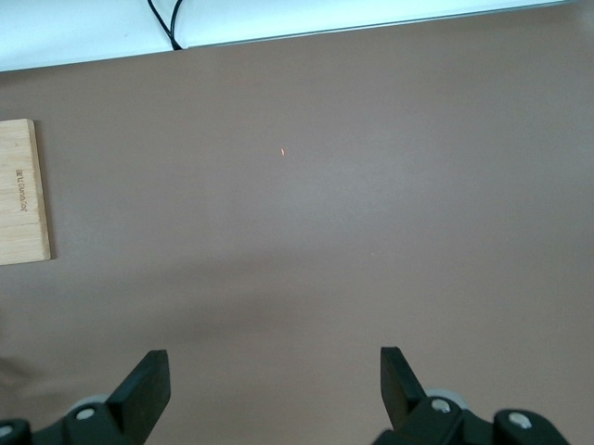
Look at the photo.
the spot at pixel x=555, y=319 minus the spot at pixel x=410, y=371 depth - 0.49 metres
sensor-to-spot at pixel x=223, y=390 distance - 0.62 metres
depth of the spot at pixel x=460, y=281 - 0.62 metres
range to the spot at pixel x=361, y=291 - 0.62 metres
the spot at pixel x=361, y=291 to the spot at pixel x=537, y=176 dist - 0.36 metres
